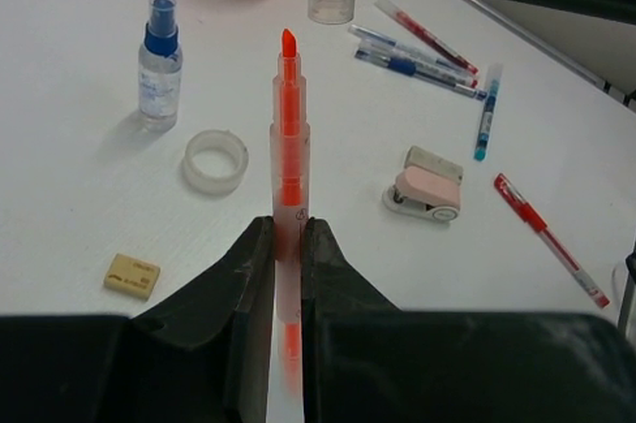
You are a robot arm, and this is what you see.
Is the tan eraser at (132, 276)'s width under 5.6 centimetres?
A. Yes
B. No
A. Yes
Which has the larger distance to the camera, the blue-capped bottle at (159, 64) or the thin red pen at (289, 142)?
A. the blue-capped bottle
B. the thin red pen
A. the blue-capped bottle
what is distance of the tan eraser at (132, 276) to the camera
A. 82.6 centimetres
B. 22.5 centimetres
C. 53.6 centimetres
D. 34.7 centimetres
D. 34.7 centimetres
